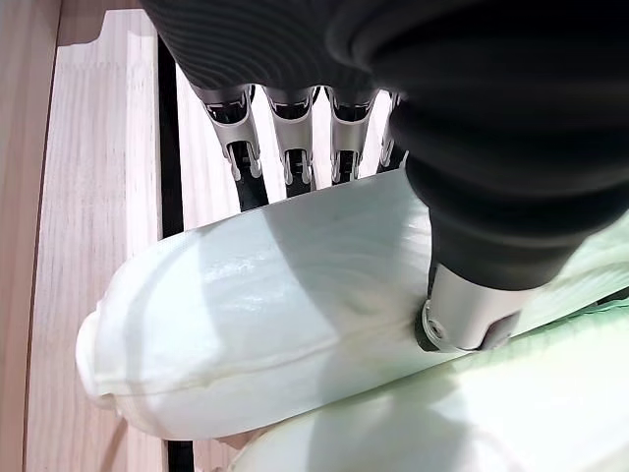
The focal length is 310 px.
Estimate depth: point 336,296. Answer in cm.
About 10.6 cm.

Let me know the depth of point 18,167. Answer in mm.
About 184 mm.

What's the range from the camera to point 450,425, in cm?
About 11.4 cm.

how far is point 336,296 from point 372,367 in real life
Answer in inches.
About 1.3 in.

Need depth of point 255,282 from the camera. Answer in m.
About 0.110 m.

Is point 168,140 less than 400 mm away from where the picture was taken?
Yes.

